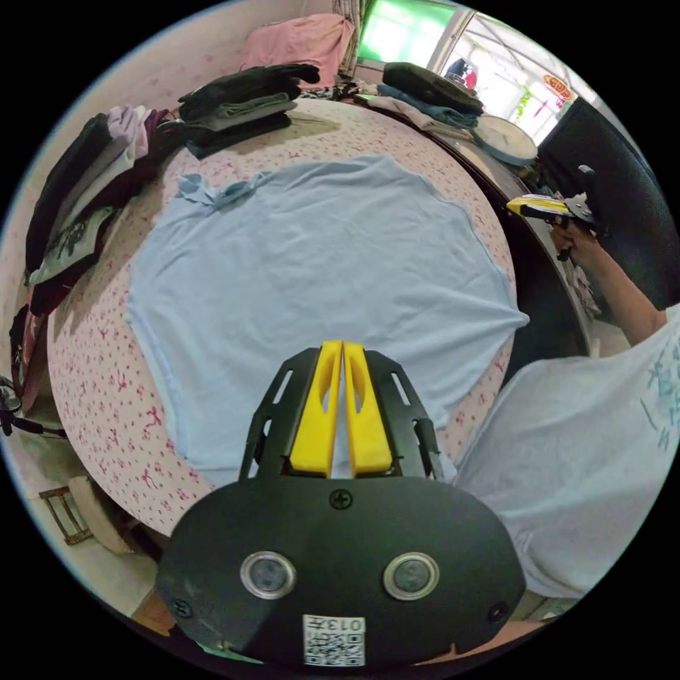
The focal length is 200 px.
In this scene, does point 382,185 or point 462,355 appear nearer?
point 462,355

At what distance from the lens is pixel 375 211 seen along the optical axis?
0.287m

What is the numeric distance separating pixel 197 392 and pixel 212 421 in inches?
1.61

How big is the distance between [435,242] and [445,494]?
35.8cm

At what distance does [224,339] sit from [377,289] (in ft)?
0.681

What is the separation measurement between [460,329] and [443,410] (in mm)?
120

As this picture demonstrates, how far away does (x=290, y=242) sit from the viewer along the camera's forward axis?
0.256m

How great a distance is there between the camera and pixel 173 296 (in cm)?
22.1

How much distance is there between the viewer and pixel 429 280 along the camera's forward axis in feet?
0.897

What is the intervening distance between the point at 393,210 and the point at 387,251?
0.330ft

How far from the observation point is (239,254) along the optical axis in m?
0.245

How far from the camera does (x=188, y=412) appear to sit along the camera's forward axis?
0.197m

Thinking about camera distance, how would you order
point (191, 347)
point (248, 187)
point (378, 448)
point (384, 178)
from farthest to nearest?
point (384, 178) → point (248, 187) → point (191, 347) → point (378, 448)

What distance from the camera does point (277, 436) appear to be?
68mm

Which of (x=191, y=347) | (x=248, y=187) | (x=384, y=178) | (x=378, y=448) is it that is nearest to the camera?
(x=378, y=448)

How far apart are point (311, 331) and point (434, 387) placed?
17.5cm

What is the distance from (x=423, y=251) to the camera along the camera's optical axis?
0.933 feet

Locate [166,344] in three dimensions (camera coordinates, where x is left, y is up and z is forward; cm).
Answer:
(23.8, 0.1, 20.8)

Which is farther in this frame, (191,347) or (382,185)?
(382,185)

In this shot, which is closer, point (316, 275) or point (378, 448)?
point (378, 448)

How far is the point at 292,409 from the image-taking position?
0.078m

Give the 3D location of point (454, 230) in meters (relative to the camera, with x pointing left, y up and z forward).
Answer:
(-0.219, 0.224, 0.316)

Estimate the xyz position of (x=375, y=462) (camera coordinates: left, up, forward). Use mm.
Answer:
(-11, -40, 61)
